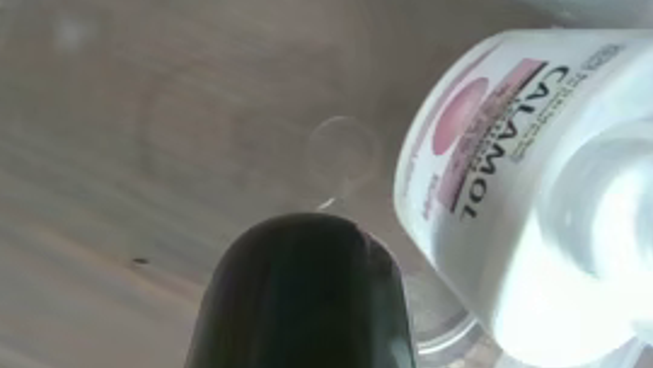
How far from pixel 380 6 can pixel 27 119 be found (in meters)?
0.107

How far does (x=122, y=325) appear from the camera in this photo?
23.6 cm

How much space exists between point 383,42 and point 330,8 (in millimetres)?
18

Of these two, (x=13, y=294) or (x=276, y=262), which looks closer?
(x=276, y=262)

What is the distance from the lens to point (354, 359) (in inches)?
3.61

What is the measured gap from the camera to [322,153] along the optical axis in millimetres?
228

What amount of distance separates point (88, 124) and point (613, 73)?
14.9 centimetres

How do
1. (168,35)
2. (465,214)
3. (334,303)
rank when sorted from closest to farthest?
(334,303) → (465,214) → (168,35)

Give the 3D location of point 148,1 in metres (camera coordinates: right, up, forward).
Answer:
(-0.051, 0.052, 0.218)

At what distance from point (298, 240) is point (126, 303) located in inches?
5.51

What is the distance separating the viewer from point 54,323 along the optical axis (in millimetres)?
235

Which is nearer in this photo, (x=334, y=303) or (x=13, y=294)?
(x=334, y=303)

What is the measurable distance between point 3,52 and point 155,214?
0.211 ft

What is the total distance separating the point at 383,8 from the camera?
8.73 inches

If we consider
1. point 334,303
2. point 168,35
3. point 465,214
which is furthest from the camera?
point 168,35

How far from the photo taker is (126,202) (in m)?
0.229

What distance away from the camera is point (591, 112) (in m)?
0.128

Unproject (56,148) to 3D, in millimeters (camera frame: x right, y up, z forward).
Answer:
(-79, 10, 225)

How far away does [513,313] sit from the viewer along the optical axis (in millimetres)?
135

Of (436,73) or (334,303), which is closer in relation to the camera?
(334,303)

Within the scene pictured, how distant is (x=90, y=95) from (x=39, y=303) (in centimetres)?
6.6

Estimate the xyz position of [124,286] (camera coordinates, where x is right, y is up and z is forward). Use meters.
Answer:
(-0.061, -0.031, 0.233)

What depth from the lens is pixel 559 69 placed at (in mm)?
139
